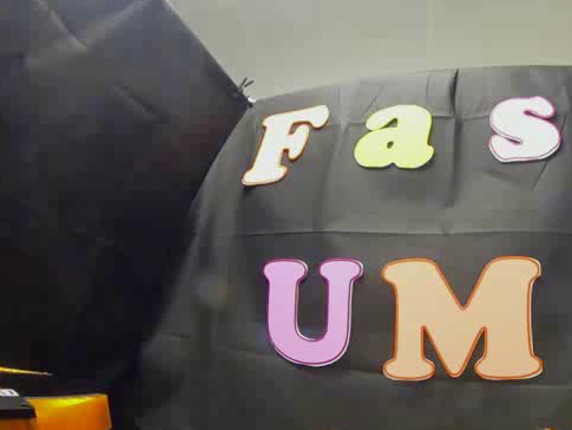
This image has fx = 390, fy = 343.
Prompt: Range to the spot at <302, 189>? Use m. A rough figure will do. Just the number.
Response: 1.20

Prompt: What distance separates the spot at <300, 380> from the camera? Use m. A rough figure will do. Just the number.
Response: 0.90

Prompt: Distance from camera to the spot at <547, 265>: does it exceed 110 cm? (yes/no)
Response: No.

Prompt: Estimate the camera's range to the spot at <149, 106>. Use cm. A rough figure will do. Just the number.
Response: 116

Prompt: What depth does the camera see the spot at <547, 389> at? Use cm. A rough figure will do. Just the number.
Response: 59

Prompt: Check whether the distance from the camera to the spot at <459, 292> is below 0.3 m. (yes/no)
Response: No.

